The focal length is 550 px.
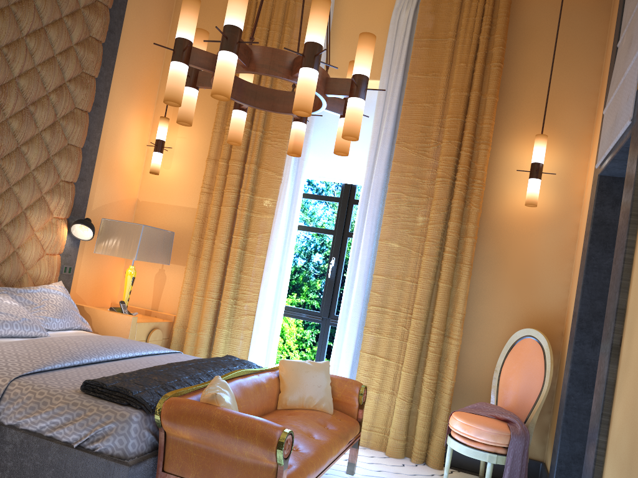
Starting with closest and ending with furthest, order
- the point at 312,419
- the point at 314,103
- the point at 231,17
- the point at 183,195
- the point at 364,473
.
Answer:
the point at 231,17, the point at 314,103, the point at 312,419, the point at 364,473, the point at 183,195

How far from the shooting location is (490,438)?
3507 mm

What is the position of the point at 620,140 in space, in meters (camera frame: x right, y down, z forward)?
(1.54, -0.56, 2.82)

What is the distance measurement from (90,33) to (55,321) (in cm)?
227

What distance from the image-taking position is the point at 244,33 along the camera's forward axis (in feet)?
16.4

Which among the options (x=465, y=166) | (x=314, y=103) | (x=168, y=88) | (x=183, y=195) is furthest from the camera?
(x=183, y=195)

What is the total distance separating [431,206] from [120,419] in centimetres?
284

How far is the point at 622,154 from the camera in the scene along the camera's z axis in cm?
292

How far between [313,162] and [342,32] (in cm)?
116

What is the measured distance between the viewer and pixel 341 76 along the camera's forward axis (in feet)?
15.9

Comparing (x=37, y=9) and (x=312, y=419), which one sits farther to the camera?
(x=37, y=9)

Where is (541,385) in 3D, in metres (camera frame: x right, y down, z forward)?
(1.54, 0.94, 3.82)

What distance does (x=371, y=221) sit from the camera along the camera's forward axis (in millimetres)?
4458

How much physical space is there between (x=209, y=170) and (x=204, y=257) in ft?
2.57

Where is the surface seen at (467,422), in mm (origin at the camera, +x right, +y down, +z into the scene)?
(971, 1123, 3611)

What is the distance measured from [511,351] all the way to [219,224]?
258cm

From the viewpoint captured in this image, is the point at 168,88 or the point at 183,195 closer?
the point at 168,88

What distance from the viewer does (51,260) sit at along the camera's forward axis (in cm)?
431

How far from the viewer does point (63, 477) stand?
2.37 meters

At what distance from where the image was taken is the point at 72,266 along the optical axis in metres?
4.58

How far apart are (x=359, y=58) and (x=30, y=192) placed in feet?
8.80

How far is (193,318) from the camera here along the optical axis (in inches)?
188

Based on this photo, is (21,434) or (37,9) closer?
(21,434)
